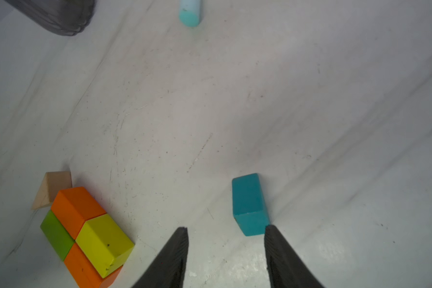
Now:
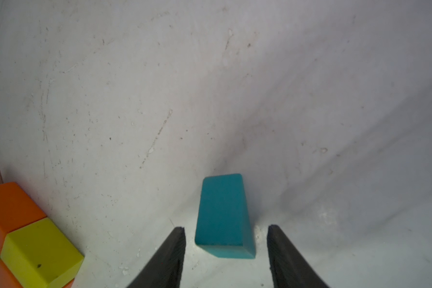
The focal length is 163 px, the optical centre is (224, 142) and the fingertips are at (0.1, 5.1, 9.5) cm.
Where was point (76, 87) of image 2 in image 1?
[145, 118]
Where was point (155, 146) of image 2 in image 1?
[199, 156]
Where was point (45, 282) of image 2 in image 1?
[113, 256]
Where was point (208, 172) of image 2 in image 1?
[236, 173]
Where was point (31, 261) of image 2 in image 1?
[103, 241]
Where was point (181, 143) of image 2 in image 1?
[217, 154]
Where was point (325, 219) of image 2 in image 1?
[313, 200]
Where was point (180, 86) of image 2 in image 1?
[218, 118]
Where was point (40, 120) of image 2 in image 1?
[113, 140]
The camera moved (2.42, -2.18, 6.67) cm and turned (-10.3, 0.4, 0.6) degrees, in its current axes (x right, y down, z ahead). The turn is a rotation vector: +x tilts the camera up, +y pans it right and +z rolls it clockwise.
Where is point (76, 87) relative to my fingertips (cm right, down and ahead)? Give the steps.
Same point in image 1: (145, 118)
Lens distortion: small
Without the rotation = (145, 118) rotated by (10.3, -0.4, -0.6) degrees = (140, 88)
Shift in x = 140 - 76 = 64 px
Pixels from centre = 140 - 224 = -84 px
Depth = (focal length * move right - pixels from centre * move ahead) / shift = (163 * 2.42 - (-84) * 6.67) / 64 = (394.46 - (-560.28)) / 64 = 954.74 / 64 = 14.9 cm
Right of the camera ≈ -13.6 cm
Down from the camera ≈ -4.7 cm
Offset = (right, down, depth) - fingertips = (-13.6, -4.7, 14.9) - (0.1, 5.1, 9.5) = (-13.7, -9.8, 5.4) cm
Between the fingers? no
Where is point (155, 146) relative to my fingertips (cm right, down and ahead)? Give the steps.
Same point in image 1: (199, 156)
Lens distortion: small
Without the rotation = (199, 156) rotated by (10.3, -0.4, -0.6) degrees = (198, 127)
Shift in x = 198 - 155 = 43 px
Pixels from centre = 198 - 224 = -26 px
Depth = (focal length * move right - pixels from centre * move ahead) / shift = (163 * 2.42 - (-26) * 6.67) / 43 = (394.46 - (-173.42)) / 43 = 567.88 / 43 = 13.2 cm
Right of the camera = (x - centre x) * depth / focal length = (155 - 224) * 13.2 / 163 = -5.6 cm
Down from the camera = (y - centre y) * depth / focal length = (146 - 142) * 13.2 / 163 = 0.3 cm
Offset = (right, down, depth) - fingertips = (-5.6, 0.3, 13.2) - (0.1, 5.1, 9.5) = (-5.7, -4.8, 3.7) cm
Between the fingers? no
